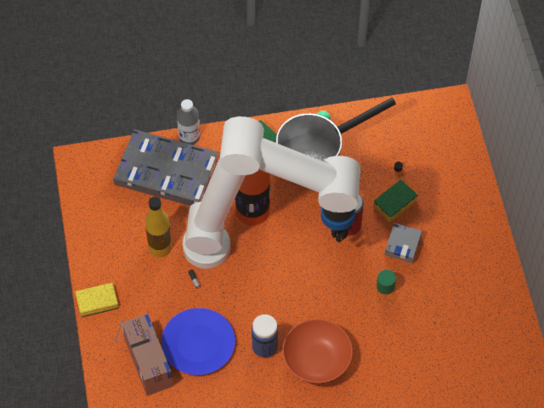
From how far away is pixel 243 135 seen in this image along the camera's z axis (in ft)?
11.656

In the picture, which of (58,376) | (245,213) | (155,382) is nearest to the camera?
(155,382)

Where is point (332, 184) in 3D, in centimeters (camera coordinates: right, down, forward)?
(14.0, -4.4, 364.6)

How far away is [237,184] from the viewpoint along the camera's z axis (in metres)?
3.686

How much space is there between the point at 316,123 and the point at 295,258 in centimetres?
38.1

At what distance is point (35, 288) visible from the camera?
4817 mm

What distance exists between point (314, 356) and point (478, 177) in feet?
2.220

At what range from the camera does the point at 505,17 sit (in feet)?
12.438

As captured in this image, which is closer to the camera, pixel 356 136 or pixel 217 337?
pixel 217 337

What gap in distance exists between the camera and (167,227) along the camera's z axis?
12.838 feet

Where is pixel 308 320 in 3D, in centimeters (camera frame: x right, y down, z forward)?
(8.9, 28.7, 387.9)

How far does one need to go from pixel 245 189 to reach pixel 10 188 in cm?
131.9

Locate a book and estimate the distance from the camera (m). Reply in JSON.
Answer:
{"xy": [165, 168], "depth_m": 4.114}

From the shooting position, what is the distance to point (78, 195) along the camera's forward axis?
4.111m

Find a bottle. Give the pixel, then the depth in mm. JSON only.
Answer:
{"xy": [157, 229], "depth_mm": 3899}

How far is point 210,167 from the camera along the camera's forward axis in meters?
4.116

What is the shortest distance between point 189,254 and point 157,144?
343 mm

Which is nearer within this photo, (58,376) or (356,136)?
(356,136)

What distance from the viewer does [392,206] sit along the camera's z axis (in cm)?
406.1
